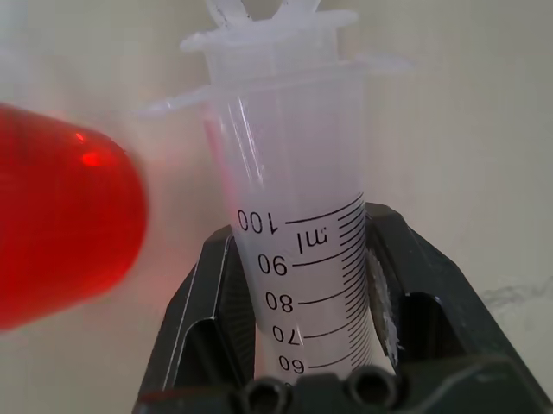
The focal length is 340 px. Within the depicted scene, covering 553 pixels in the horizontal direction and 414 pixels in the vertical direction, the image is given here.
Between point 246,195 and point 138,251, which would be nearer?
point 246,195

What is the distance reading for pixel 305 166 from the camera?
0.067m

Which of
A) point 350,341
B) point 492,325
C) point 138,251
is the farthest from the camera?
point 138,251

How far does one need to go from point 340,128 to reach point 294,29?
0.021m

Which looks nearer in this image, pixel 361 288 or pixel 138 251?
pixel 361 288

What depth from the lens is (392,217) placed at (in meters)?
0.074

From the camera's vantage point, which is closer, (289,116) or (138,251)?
(289,116)

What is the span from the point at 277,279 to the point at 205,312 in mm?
19

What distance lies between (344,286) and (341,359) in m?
0.020

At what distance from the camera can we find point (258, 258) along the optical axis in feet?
0.242

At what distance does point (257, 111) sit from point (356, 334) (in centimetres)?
5.6

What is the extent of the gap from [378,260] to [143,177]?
0.307ft

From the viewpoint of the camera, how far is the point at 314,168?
0.067 m

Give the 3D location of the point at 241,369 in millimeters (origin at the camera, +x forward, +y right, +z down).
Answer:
(64, -6, 31)

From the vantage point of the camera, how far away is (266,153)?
0.066m

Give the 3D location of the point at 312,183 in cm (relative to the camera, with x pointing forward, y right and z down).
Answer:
(6.7, 0.8, -0.5)

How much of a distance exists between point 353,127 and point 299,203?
0.064 feet

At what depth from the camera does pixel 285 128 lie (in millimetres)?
65

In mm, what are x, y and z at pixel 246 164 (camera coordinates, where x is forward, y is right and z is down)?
(68, -5, -8)

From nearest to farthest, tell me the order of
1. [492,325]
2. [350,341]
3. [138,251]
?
[492,325], [350,341], [138,251]

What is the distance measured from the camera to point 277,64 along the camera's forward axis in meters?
0.065

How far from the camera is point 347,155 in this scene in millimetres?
69

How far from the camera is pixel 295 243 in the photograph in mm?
70
